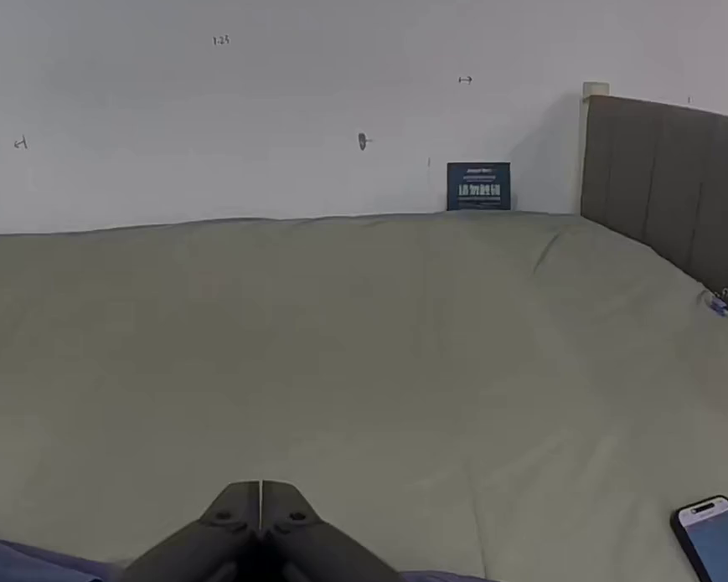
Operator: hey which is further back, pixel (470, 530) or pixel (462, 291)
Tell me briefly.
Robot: That's pixel (462, 291).
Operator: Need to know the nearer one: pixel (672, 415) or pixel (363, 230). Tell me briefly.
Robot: Pixel (672, 415) is in front.
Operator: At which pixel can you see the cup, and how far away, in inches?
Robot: The camera can't see the cup from here.
